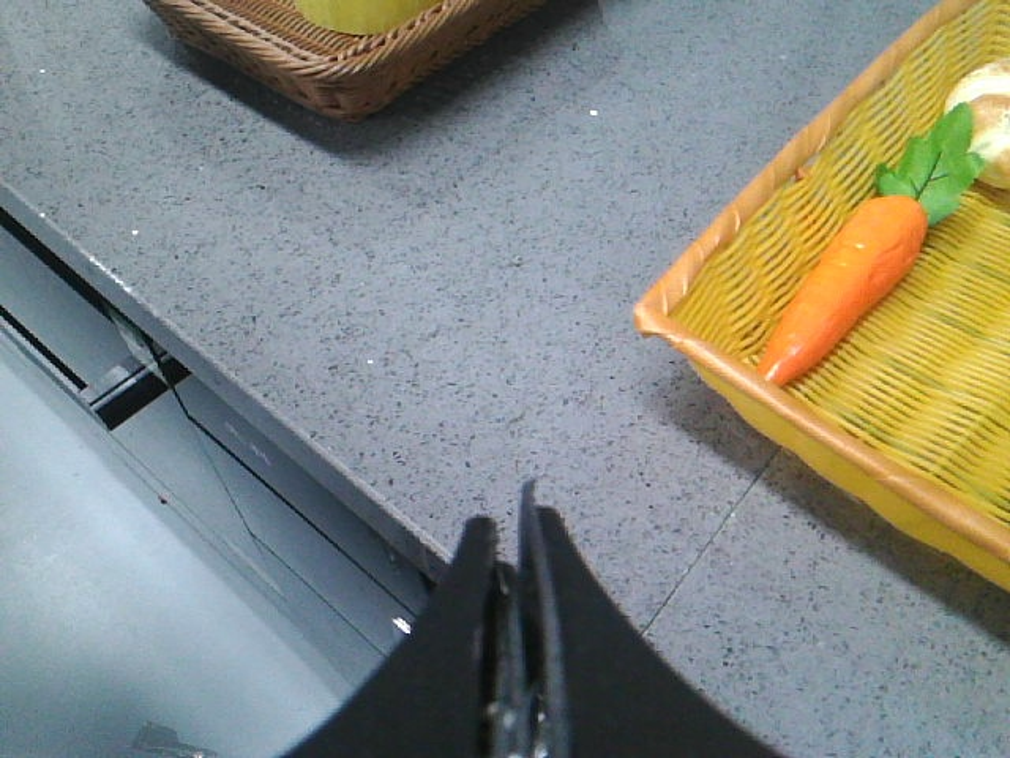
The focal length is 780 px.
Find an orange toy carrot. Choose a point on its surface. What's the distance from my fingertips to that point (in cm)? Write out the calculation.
Where the fingertips would meet: pixel (520, 574), depth ≈ 11.7 cm
Orange toy carrot: pixel (871, 253), depth ≈ 37.7 cm
Forward = object depth − fingertip depth = 37.7 − 11.7 = 26.0 cm
Right of the fingertips ≈ 17.6 cm
Down from the fingertips ≈ -8.4 cm
Total distance = √(forward² + right² + down²) = √(26.0² + 17.6² + (-8.4)²) = 32.5 cm
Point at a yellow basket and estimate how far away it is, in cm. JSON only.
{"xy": [900, 419], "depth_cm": 36.0}
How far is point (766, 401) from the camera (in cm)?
29.1
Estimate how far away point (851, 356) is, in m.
0.381
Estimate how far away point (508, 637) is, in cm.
9.4
